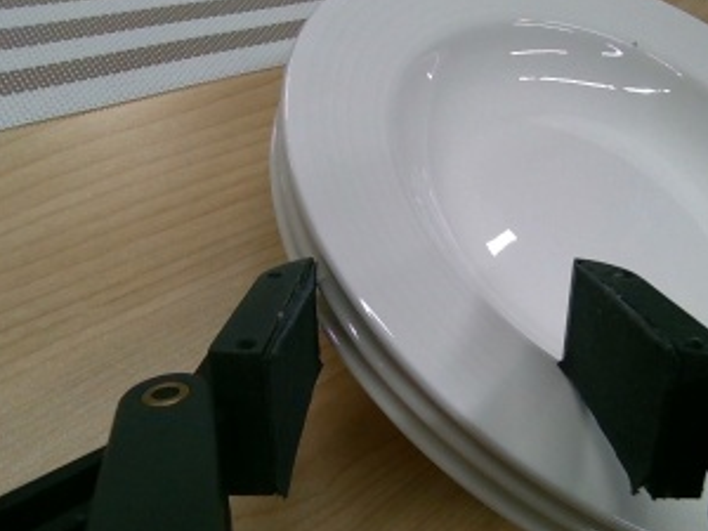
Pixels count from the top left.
The spot at pixel column 178, row 359 has a depth from the camera of 5.3 inches.
The distance between the camera and the plates located at column 607, row 140 comes out to 7.2 inches.
From the lens, the spot at pixel column 631, row 265 is about 6.3 inches away.
From the lens, the spot at pixel column 366, row 102 is about 5.0 inches away.
Measured from the camera, the spot at pixel column 197, row 326 is 5.6 inches away.
The camera sees the spot at pixel column 487, row 234 at a depth of 6.0 inches.
The camera is separated from the spot at pixel column 661, row 215 by 6.8 inches.
The spot at pixel column 678, row 230 lies at roughly 6.7 inches from the camera.
